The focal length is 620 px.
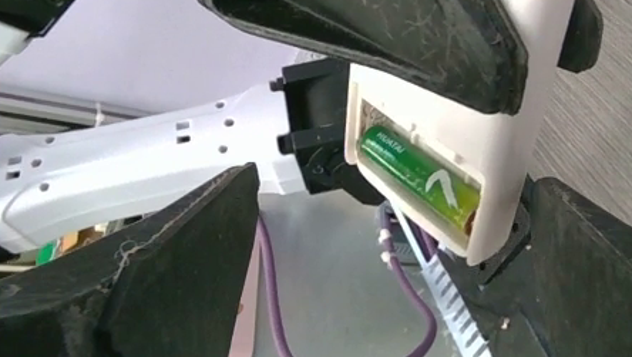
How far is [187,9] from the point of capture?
0.677m

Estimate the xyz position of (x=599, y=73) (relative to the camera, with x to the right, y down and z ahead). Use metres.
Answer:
(0.182, -0.067, 0.369)

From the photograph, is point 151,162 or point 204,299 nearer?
point 204,299

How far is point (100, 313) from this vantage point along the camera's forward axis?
0.079 meters

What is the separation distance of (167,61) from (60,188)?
34.7 centimetres

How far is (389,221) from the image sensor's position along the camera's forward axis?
54.6 centimetres

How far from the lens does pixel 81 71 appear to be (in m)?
0.687

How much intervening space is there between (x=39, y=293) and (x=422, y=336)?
43.6 cm

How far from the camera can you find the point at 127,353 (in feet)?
0.284

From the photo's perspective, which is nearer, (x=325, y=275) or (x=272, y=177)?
(x=272, y=177)

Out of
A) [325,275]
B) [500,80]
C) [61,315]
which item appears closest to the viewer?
[61,315]

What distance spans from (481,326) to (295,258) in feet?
0.958

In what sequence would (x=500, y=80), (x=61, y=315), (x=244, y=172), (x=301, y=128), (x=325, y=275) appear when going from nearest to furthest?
(x=61, y=315) → (x=500, y=80) → (x=244, y=172) → (x=301, y=128) → (x=325, y=275)

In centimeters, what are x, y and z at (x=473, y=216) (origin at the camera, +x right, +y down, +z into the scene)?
(3.8, 0.9, 14.5)

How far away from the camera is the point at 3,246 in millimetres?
412

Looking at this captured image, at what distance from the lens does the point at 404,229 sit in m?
0.527

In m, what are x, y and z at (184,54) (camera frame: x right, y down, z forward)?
(-0.146, -0.141, 0.713)

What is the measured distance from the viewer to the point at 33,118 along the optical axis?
683mm

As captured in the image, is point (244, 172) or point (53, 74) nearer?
point (244, 172)

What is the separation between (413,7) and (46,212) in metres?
0.337

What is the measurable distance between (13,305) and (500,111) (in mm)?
83

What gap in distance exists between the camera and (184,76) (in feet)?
2.399

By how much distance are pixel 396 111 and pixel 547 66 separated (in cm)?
4.9
